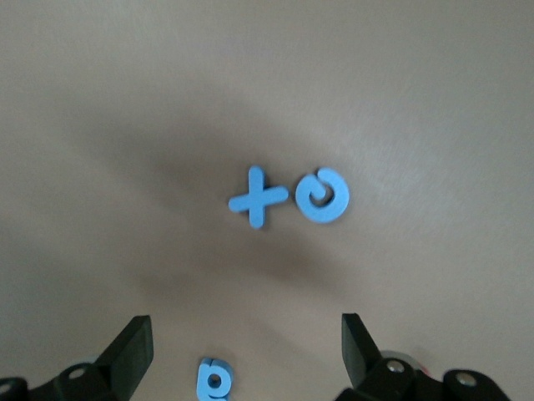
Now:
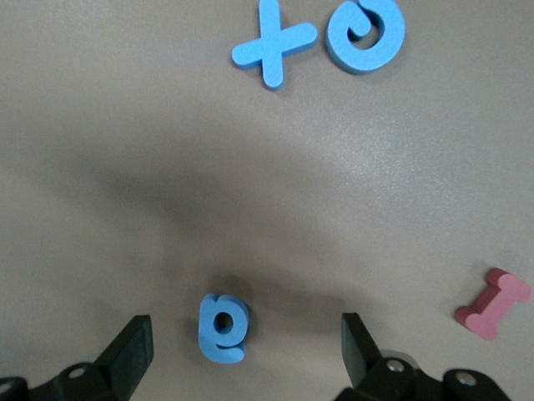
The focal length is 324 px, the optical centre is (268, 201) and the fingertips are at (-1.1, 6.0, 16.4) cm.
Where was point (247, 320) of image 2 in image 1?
[231, 379]
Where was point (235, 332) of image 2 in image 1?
[222, 387]
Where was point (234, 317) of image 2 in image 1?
[221, 377]
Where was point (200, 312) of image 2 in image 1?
[199, 372]
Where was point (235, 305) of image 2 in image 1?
[223, 369]
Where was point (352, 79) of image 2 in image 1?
[313, 224]
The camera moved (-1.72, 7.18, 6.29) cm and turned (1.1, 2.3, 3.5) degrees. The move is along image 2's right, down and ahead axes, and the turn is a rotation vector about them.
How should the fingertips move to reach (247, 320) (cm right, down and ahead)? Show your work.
In image 1: (231, 379)
Lens distortion: small
Without the rotation = (231, 379) rotated by (-1.1, -2.3, -3.5) degrees = (229, 390)
Disparity in y = 390 − 320 = 70 px
Pixels from centre = 390 − 201 = 189 px
Depth = (focal length × move down − pixels from centre × move ahead) / disparity = (324 × 7.18 − 189 × 6.29) / 70 = (2326.32 − 1188.81) / 70 = 1137.51 / 70 = 16.3 cm
Right of the camera = (x − centre x) × depth / focal length = (247 − 268) × 16.3 / 324 = -1.1 cm
Down from the camera = (y − centre y) × depth / focal length = (320 − 201) × 16.3 / 324 = 6.0 cm
From the fingertips = (right, down, depth) − fingertips = (-1.1, 6.0, 16.3) − (-1.1, 6.0, 16.4) = (0.0, 0.0, -0.1) cm
Is that point where the fingertips would close? yes
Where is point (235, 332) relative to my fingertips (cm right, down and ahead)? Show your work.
In image 1: (222, 387)
Lens distortion: small
Without the rotation = (222, 387) rotated by (-1.1, -2.3, -3.5) degrees = (220, 399)
Disparity in y = 399 − 332 = 67 px
Pixels from centre = 399 − 201 = 198 px
Depth = (focal length × move down − pixels from centre × move ahead) / disparity = (324 × 7.18 − 198 × 6.29) / 67 = (2326.32 − 1245.42) / 67 = 1080.9 / 67 = 16.1 cm
Right of the camera = (x − centre x) × depth / focal length = (235 − 268) × 16.1 / 324 = -1.6 cm
Down from the camera = (y − centre y) × depth / focal length = (332 − 201) × 16.1 / 324 = 6.5 cm
From the fingertips = (right, down, depth) − fingertips = (-1.6, 6.5, 16.1) − (-1.1, 6.0, 16.4) = (-0.5, 0.5, -0.3) cm
Is that point where the fingertips would close? yes
